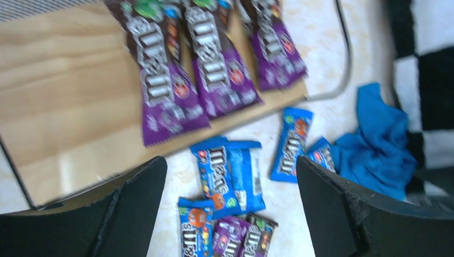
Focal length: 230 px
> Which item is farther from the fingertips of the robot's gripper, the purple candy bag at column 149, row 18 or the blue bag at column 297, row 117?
blue bag
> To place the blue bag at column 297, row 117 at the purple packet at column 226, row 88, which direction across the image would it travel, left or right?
left
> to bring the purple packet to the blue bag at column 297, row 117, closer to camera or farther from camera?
farther
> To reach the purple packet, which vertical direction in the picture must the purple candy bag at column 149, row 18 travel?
down
